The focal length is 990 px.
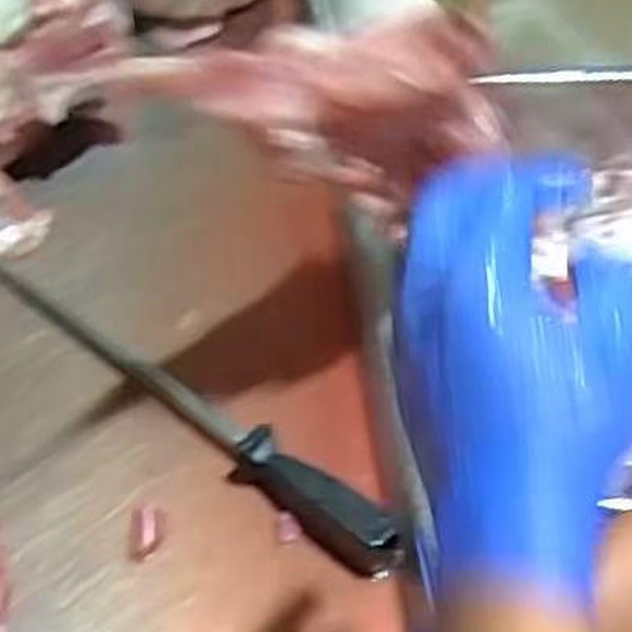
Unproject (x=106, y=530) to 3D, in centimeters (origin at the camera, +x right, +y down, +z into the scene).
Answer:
(-13.2, 13.5, 63.4)

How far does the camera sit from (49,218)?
2.747ft

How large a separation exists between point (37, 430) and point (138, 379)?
0.078m

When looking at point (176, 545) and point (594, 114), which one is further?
point (594, 114)

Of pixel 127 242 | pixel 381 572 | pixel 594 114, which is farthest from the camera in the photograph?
pixel 594 114

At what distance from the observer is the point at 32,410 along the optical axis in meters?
0.720

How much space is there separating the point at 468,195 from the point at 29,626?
0.405 metres

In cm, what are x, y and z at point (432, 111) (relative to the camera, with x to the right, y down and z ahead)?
(6.7, -11.9, 57.1)

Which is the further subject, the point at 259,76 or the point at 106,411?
the point at 106,411

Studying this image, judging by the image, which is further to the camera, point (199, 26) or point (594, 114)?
point (594, 114)

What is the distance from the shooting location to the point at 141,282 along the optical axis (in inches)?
31.00

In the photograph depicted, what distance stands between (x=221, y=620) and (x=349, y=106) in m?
0.306

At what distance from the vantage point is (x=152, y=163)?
87.0 centimetres

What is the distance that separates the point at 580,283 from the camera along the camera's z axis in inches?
13.06

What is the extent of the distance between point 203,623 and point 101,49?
50.8 centimetres

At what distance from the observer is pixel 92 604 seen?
1.963 feet

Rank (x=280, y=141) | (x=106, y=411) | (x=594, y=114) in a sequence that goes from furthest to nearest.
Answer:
(x=594, y=114)
(x=106, y=411)
(x=280, y=141)

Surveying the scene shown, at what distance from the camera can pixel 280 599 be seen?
59.3 centimetres

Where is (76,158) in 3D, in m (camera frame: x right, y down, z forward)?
(-0.209, -0.138, 0.876)

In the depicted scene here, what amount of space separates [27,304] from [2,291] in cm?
2.9

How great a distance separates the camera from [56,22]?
35.24 inches

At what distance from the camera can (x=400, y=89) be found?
0.553 m

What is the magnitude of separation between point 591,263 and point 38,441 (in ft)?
1.561
